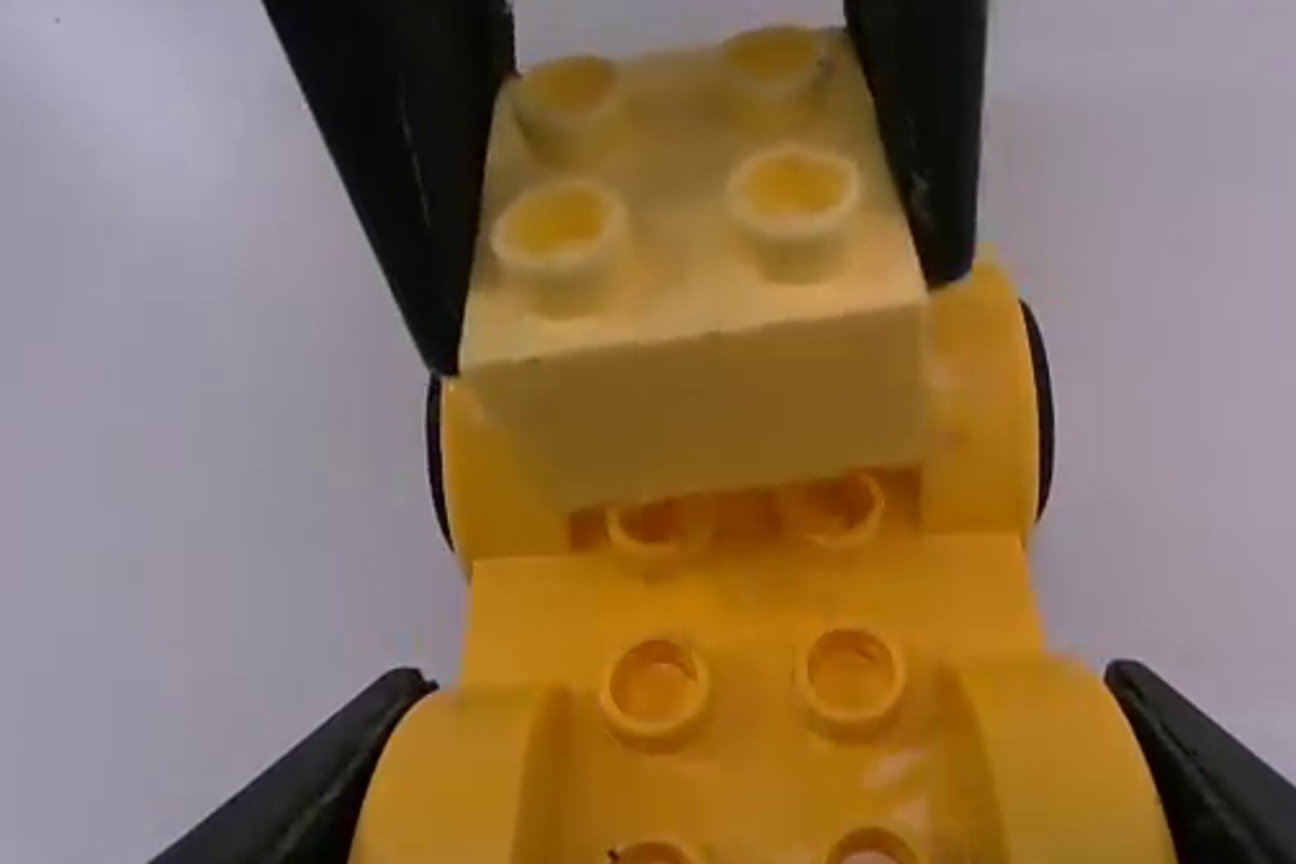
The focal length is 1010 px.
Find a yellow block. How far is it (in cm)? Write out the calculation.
Location: (695, 317)
Endpoints: (468, 300), (908, 237)
Size in pixels = √((908 - 468)² + (300 - 237)²) = 444 px
Actual size ≈ 3.2 cm
Distance = focal length × actual size / size in pixels = 1010 × 3.2 / 444 = 7.3 cm
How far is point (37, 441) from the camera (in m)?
0.126
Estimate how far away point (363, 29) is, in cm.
6.5
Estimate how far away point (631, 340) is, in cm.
7.2
